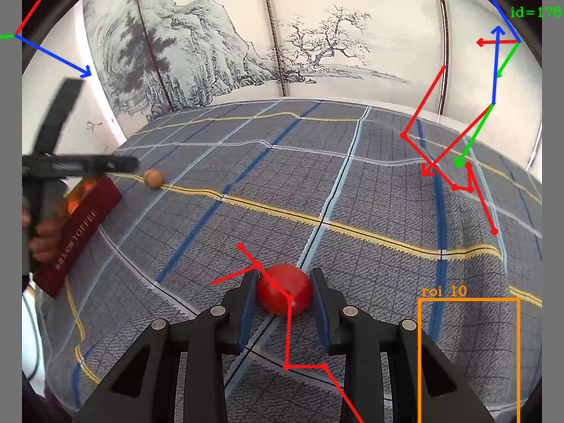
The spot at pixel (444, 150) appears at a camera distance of 21.3 centimeters.
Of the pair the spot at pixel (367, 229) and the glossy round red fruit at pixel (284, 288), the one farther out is the spot at pixel (367, 229).
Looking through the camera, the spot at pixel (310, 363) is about 9.2 centimeters away.
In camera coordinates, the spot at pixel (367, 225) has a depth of 15.1 centimeters.
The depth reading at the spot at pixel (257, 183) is 20.6 centimeters.
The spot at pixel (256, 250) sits 15.2 centimeters from the camera.
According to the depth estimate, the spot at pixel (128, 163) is 15.6 centimeters from the camera.
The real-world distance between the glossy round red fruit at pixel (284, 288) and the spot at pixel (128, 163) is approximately 19.6 centimeters.
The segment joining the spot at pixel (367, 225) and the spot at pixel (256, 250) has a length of 8.9 centimeters.
